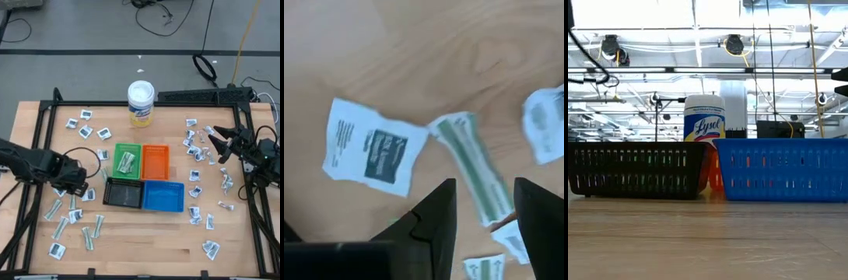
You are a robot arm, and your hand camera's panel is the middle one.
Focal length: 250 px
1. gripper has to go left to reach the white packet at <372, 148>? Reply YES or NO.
YES
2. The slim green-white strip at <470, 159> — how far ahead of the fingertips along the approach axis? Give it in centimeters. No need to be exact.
approx. 5 cm
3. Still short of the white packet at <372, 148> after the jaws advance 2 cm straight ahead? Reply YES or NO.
YES
